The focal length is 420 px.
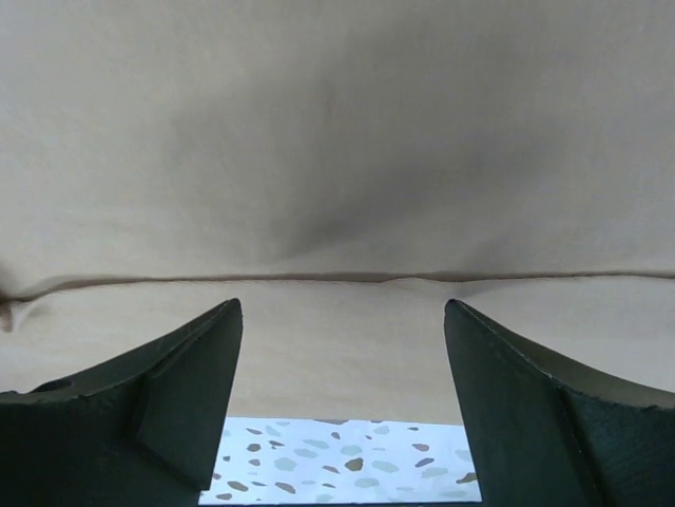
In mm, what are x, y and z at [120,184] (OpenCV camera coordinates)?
(-82, -28, 151)

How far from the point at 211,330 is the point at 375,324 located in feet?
0.276

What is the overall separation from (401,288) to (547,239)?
5.7 cm

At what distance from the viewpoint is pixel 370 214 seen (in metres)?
0.147

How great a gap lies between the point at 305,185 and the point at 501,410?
0.091 meters

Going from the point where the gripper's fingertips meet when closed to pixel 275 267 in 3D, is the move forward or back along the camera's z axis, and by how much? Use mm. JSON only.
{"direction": "forward", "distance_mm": 19}

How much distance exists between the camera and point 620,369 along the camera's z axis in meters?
0.183

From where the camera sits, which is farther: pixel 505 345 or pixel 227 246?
pixel 227 246

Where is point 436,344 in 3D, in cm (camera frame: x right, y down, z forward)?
(4.1, 3.8, 18.7)

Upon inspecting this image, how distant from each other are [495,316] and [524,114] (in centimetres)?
8.4

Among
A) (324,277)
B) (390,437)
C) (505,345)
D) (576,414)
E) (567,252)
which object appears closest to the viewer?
(576,414)

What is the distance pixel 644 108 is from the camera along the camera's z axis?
11.3 cm

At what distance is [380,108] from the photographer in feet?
0.401

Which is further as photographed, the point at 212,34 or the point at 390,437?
the point at 390,437

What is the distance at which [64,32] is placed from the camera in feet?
0.388

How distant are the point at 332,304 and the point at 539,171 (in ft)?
0.310

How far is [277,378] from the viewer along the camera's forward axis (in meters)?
0.219

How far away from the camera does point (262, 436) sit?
26.4cm

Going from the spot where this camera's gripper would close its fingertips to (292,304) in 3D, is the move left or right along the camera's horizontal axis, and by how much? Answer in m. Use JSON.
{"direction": "left", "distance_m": 0.022}

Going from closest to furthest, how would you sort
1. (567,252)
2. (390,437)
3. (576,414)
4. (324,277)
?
(576,414) → (567,252) → (324,277) → (390,437)

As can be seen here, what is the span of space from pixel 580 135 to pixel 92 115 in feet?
0.501

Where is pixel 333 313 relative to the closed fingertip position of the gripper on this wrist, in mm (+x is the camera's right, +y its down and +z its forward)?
(-4, 5, 32)

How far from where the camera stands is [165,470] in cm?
8.7

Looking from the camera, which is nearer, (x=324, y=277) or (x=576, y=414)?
(x=576, y=414)

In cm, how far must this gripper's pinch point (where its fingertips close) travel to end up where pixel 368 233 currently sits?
2.9

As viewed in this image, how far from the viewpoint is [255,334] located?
19.7 cm

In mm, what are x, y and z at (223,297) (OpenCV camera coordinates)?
(-54, 16, 183)
